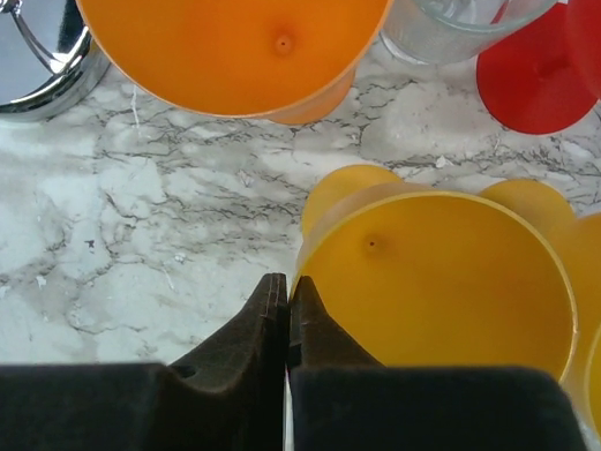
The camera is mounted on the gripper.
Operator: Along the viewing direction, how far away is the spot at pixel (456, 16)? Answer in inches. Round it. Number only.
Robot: 10
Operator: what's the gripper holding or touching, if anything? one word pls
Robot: cup
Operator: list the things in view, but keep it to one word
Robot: cups
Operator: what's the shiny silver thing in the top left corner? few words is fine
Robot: a round, chrome-like metal object
